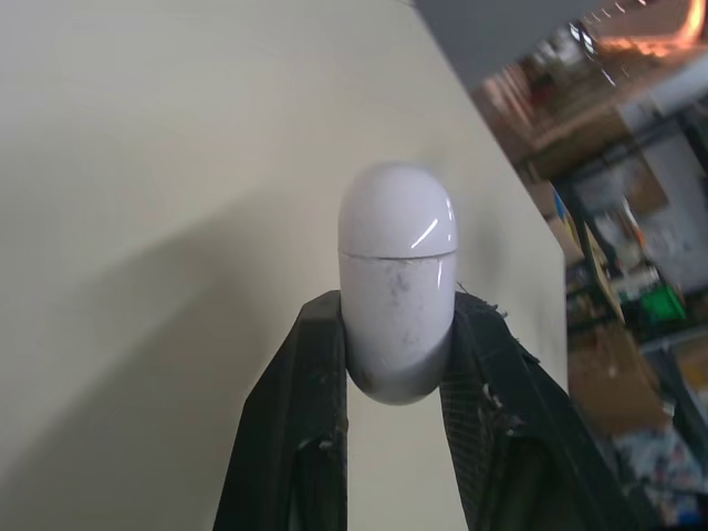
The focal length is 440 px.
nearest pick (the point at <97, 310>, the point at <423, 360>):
the point at <423, 360>
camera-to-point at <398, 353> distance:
7 centimeters
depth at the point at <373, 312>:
7 centimeters
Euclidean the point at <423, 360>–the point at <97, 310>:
8 centimeters
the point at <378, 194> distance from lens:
7 centimeters
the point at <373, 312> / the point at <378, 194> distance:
2 centimeters
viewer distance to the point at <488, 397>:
6 centimeters
